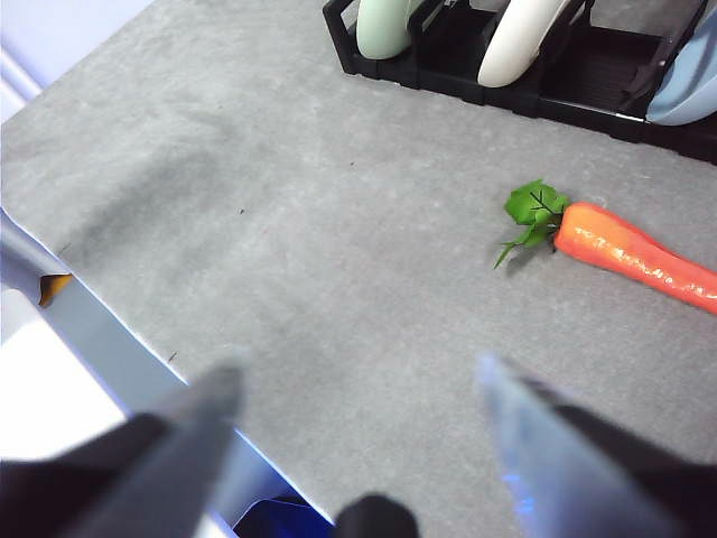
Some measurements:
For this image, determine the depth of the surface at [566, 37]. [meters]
Roughly 0.489 m
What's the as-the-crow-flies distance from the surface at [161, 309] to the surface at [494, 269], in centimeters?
Roughly 30.0 cm
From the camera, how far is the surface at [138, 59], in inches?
Roughly 28.9 in
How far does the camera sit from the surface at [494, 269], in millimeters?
Roughly 402 mm
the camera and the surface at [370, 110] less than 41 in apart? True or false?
True
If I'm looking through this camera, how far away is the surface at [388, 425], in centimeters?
Roughly 35.8 cm
